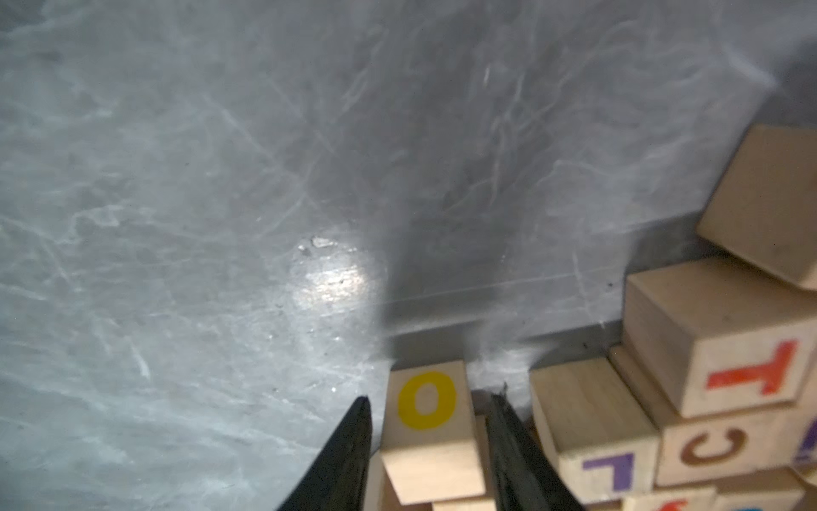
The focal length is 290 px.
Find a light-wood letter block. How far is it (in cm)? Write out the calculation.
Location: (429, 451)
Opposite edges: (381, 442), (475, 427)
Apparent size = sqrt((475 - 381)^2 + (442 - 427)^2) = 95 px
True size ≈ 3.0 cm
Depth = focal length * true size / apparent size = 290 * 3.0 / 95 = 9.2 cm
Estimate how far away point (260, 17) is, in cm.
6.6
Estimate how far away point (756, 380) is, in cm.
7.4
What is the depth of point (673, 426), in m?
0.081
